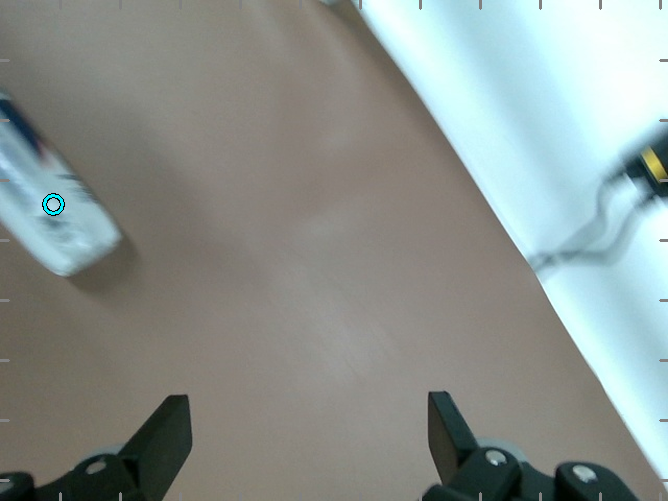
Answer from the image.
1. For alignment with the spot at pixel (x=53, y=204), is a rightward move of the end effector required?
no
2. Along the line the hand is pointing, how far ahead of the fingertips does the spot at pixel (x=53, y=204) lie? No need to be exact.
about 24 cm
